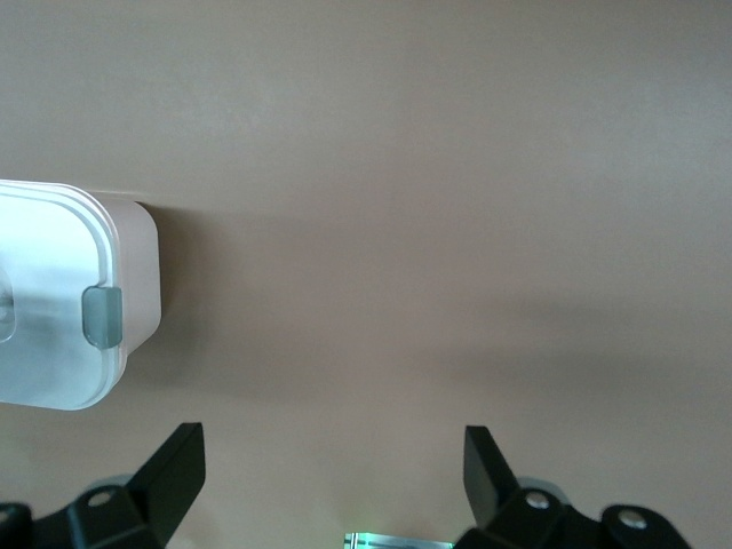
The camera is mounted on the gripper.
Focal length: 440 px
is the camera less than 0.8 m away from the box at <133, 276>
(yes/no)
Yes
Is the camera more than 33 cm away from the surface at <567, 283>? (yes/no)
Yes
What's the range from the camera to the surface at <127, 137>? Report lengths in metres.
About 0.569 m
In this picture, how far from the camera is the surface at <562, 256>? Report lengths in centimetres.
About 57.3 cm
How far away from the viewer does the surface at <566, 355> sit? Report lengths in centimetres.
About 60.1 cm
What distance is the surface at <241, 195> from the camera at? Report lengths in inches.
About 22.7 in
